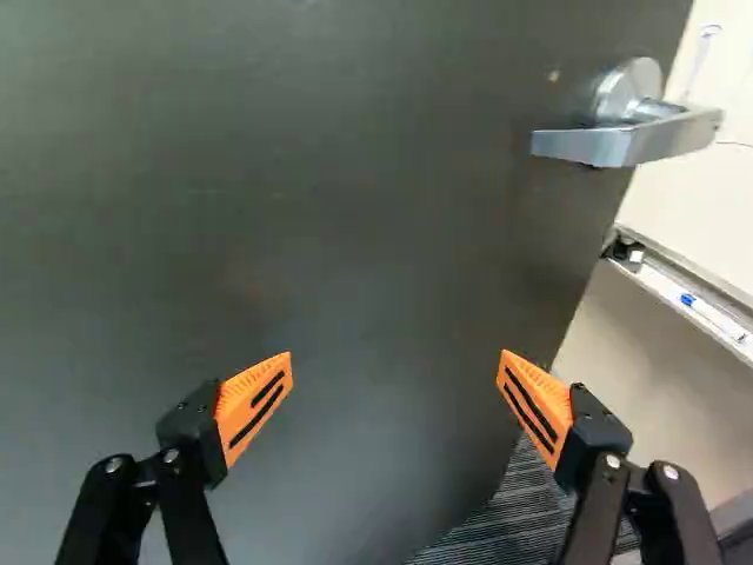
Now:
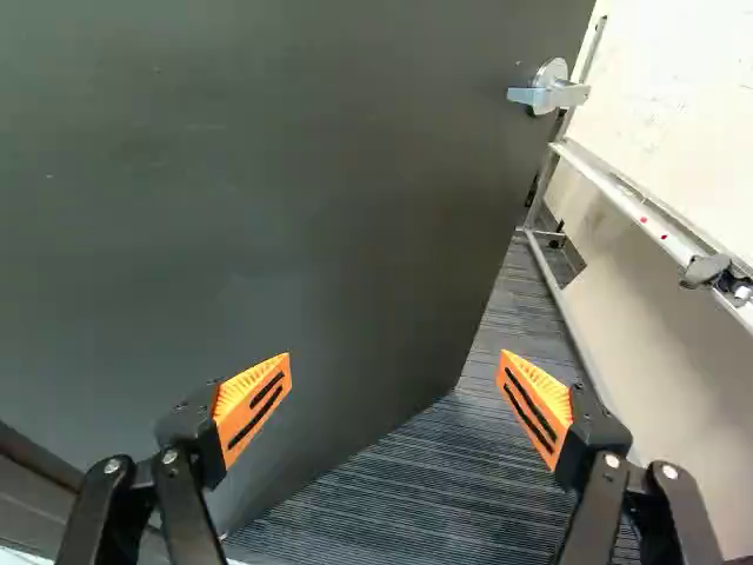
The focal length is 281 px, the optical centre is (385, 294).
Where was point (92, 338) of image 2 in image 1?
out of view
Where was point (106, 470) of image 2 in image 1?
on the gripper
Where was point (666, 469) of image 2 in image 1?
on the gripper
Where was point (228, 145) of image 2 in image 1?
out of view
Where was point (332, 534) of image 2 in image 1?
out of view
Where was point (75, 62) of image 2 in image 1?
out of view
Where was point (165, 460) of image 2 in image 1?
on the gripper
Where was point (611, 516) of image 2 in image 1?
on the gripper
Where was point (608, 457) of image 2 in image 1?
on the gripper
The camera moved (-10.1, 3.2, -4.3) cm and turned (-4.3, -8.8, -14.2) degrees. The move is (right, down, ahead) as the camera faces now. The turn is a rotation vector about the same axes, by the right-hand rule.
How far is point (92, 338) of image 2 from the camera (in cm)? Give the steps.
In image 1: out of view, so can't triangulate
Estimated depth ~ 30.4 cm
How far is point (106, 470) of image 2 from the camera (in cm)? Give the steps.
In image 1: it moves with the camera, so can't triangulate
Estimated depth ~ 9.7 cm
